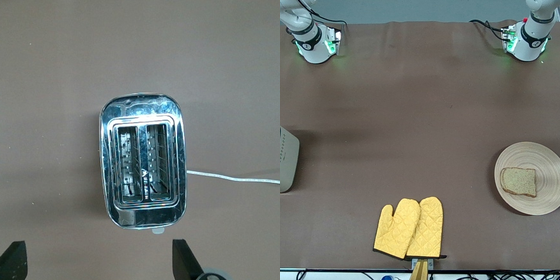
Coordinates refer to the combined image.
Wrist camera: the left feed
How far are the fingers' ends from the toaster at (x=144, y=161)? Round it. Tell me briefly.
Answer: 29 centimeters, roughly.
